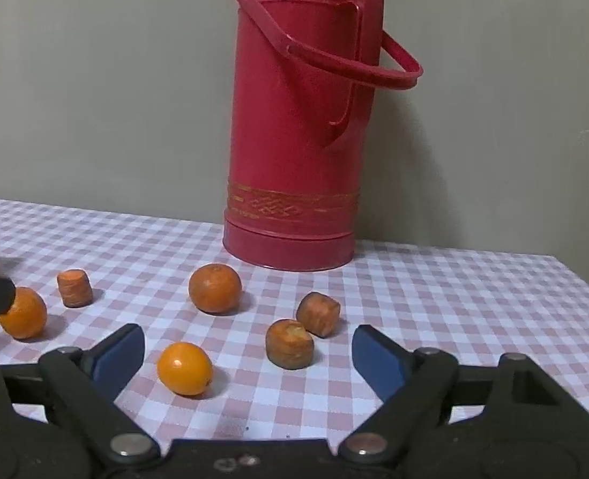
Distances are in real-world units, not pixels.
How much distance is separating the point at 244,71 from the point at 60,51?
35.8cm

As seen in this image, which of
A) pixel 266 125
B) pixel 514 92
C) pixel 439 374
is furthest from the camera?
pixel 514 92

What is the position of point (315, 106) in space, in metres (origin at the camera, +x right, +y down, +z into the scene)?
(0.022, -0.123, 0.357)

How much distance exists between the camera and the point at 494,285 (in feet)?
1.36

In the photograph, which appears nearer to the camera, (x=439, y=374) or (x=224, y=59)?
(x=439, y=374)

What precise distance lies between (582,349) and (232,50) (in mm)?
537

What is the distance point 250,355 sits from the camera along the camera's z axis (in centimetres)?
26.7

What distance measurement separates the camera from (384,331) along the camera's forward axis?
31.4cm

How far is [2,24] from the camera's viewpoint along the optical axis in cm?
48.5

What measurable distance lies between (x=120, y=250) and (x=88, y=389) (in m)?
0.37

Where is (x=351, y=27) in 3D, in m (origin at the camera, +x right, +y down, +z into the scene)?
(0.060, -0.204, 0.346)

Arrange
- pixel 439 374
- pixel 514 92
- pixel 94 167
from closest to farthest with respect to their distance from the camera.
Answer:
1. pixel 439 374
2. pixel 514 92
3. pixel 94 167

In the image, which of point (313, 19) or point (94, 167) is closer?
point (313, 19)

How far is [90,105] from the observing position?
52.5 cm

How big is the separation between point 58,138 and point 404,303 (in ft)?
1.83

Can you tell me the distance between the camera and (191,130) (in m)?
0.53

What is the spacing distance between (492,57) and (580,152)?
0.20m

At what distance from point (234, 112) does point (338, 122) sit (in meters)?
0.12

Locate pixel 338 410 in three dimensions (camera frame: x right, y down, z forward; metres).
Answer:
(0.028, 0.101, 0.222)

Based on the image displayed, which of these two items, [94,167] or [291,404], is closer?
[291,404]

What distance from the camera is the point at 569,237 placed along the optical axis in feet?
1.74

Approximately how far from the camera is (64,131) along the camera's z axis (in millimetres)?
541

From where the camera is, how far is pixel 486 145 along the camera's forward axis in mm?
502
